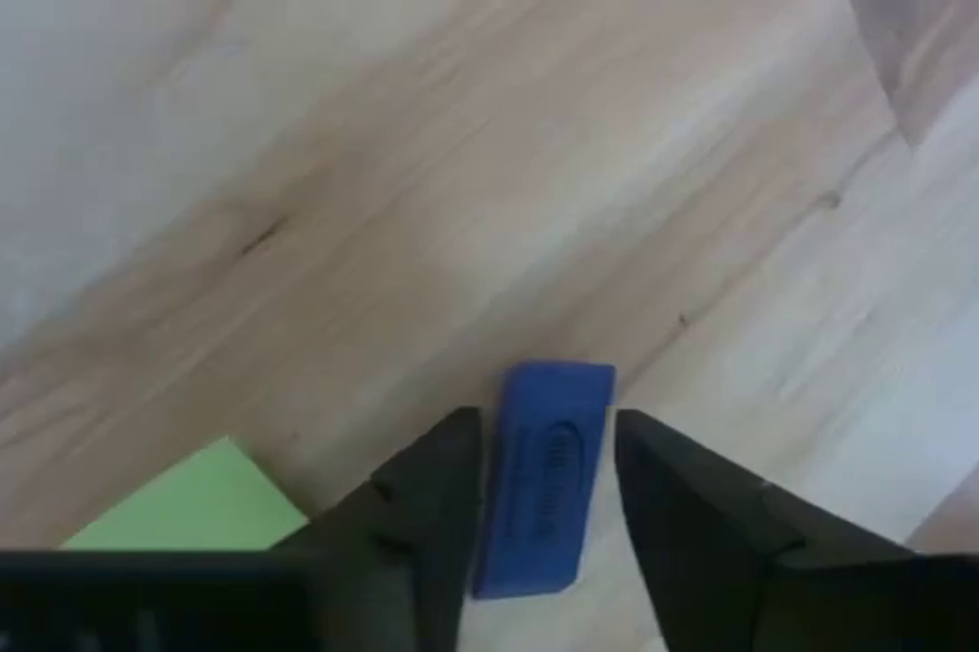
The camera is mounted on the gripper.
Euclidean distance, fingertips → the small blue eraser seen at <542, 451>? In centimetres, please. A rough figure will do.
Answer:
approx 1 cm
